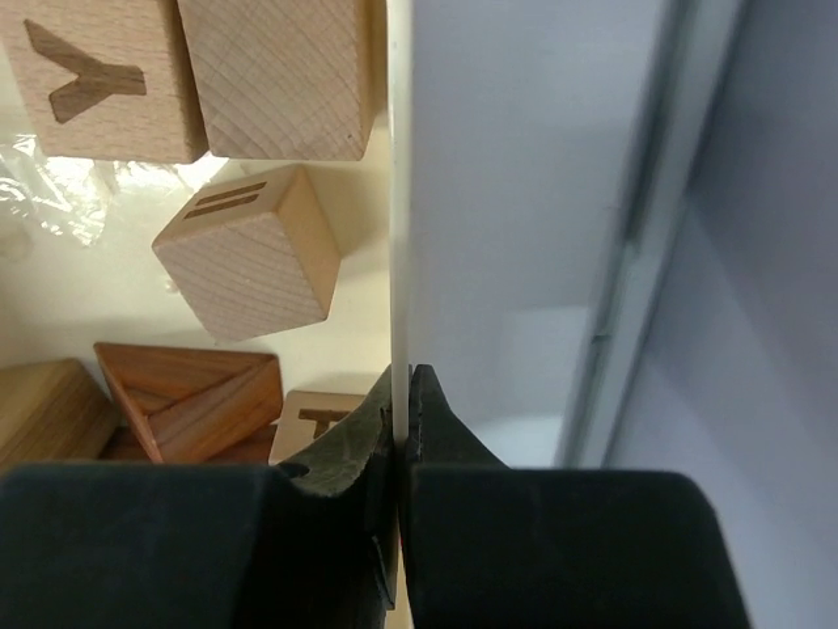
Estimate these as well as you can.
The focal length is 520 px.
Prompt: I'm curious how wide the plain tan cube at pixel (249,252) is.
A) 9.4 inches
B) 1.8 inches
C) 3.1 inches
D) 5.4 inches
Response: B)

